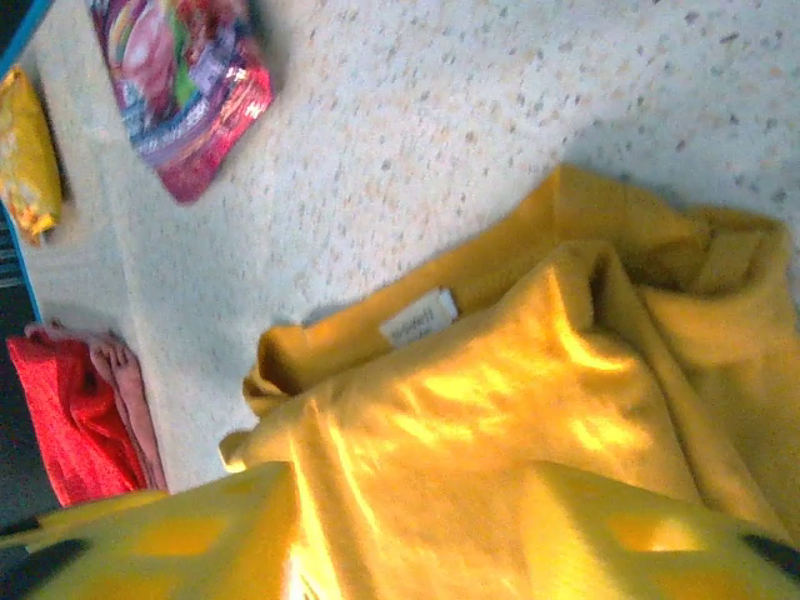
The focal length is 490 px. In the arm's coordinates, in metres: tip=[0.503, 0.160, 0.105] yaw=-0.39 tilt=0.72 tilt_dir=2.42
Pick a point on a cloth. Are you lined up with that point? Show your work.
Cloth: at (620, 346)
Spot straight below the gripper: (543, 388)
Offset right in the picture ≈ 0.019 m
Offset up in the picture ≈ 0.015 m
Picture right, in the arm's axes = (cos(yaw), sin(yaw)) = (cos(-0.39), sin(-0.39)) = (0.925, -0.380)
Picture up, in the arm's axes = (-sin(yaw), cos(yaw)) = (0.380, 0.925)
Move = offset right * picture right + offset up * picture up = 0.019 * (0.925, -0.380) + 0.015 * (0.380, 0.925) = (0.023, 0.007) m
Goal = tip + move = (0.503, 0.160) + (0.023, 0.007) = (0.526, 0.167) m
Distance to move = sqrt(0.023^2 + 0.007^2) = 0.024 m
Lined up (within 0.02 m)? 0.024 >= 0.02, so no
